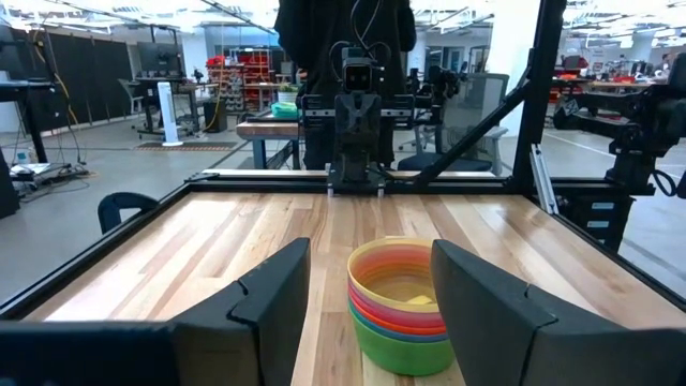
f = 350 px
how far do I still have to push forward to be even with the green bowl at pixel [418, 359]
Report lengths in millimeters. 137 mm
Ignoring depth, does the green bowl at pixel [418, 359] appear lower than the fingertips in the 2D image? Yes
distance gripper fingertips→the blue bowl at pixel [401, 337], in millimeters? 213 mm
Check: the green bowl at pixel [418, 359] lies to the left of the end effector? No
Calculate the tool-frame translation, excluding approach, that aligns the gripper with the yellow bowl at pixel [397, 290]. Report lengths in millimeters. Right by 45 mm; down by 169 mm
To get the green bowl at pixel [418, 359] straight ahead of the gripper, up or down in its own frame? Down
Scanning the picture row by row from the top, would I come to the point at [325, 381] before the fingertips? No
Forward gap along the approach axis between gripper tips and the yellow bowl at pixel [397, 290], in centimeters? 22.2 cm
